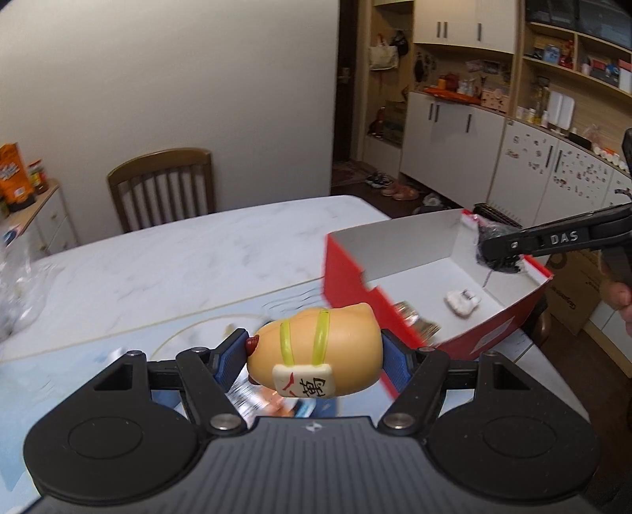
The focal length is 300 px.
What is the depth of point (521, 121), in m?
1.42
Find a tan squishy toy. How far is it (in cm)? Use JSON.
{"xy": [319, 352], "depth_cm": 12.7}
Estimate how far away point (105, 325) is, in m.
0.37
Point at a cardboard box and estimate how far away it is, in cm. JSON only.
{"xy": [413, 259], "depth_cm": 50.0}
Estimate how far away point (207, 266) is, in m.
0.50
